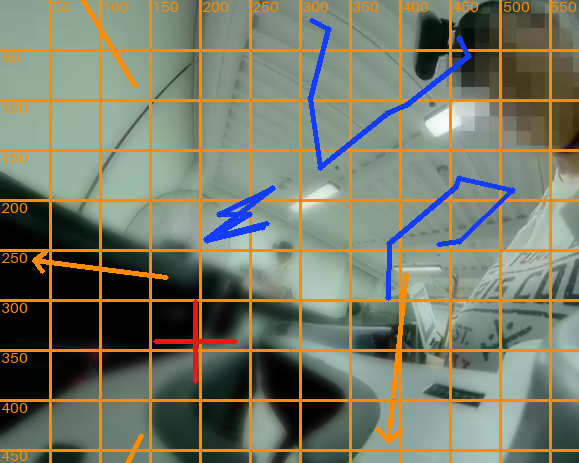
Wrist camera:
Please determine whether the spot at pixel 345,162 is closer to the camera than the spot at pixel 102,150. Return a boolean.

false

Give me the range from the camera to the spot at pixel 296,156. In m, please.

The camera is 2.72m from the spot at pixel 296,156.

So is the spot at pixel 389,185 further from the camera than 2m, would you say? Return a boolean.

true

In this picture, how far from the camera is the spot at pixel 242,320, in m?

Approximately 0.30m.

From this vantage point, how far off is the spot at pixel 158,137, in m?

Estimated at 1.38m.

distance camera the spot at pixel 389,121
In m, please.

Around 1.73m.

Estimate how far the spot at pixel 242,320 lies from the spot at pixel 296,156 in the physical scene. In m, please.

About 2.75m, straight-line.

